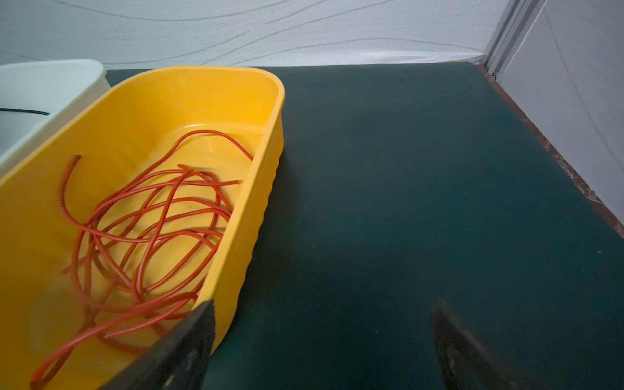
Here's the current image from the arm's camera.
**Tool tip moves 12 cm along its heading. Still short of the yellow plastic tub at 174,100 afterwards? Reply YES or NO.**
YES.

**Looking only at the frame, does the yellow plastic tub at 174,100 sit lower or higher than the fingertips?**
Higher.

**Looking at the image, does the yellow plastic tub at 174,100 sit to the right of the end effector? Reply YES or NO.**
NO.

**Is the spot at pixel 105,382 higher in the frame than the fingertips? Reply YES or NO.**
NO.

